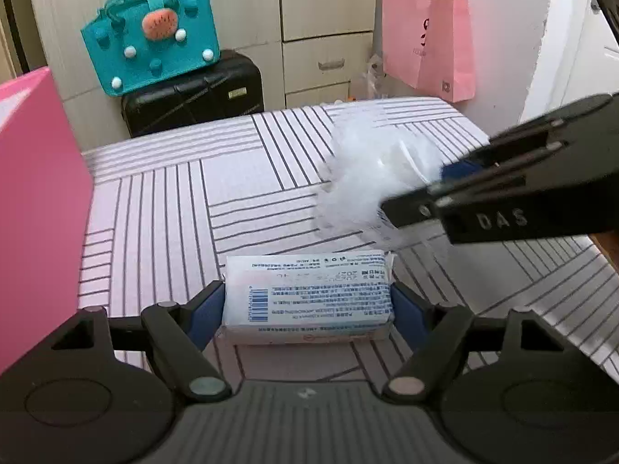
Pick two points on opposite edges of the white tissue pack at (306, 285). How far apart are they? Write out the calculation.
Physical span ≈ 4.0 cm
Edges: (305, 254), (309, 342)
Span in the image = sqrt((309 - 305)^2 + (342 - 254)^2) = 88 px
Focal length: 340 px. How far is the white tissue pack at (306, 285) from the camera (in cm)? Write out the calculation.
Depth = focal length * physical span / span in the image = 340 * 4.0 / 88 = 15.5 cm
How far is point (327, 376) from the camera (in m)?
0.15
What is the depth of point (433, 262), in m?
0.20
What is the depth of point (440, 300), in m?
0.18
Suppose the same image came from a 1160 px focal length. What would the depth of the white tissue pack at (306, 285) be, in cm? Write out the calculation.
Depth = focal length * physical span / span in the image = 1160 * 4.0 / 88 = 52.7 cm
